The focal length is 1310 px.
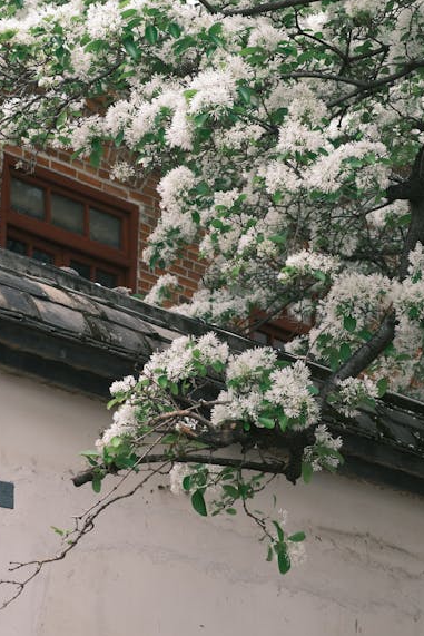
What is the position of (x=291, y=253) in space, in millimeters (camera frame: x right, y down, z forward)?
(483, -395, 8025)

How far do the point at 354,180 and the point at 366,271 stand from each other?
3.16 m

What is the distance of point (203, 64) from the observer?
24.8ft

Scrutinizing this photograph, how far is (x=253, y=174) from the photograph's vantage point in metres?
7.87

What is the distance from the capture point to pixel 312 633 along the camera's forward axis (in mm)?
7839

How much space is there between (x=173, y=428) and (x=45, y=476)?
95 cm

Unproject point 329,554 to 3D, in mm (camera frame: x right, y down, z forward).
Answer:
(730, 1459, 8171)

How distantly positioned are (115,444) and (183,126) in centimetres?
178

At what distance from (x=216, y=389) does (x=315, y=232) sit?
1299mm

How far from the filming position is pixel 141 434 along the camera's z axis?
6336mm

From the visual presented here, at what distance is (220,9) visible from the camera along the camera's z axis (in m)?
8.17

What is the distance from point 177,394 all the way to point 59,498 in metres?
0.98

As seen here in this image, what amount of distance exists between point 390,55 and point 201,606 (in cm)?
363

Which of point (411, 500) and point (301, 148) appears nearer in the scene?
point (301, 148)

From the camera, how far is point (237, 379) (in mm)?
6392

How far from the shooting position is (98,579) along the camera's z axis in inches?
271

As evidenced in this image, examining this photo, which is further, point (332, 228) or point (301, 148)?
point (332, 228)

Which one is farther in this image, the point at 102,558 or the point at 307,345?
the point at 307,345

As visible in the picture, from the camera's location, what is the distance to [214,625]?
7.35 meters

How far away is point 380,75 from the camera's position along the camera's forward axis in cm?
910

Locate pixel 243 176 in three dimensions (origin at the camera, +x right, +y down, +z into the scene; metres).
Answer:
(0.19, -0.87, 8.09)
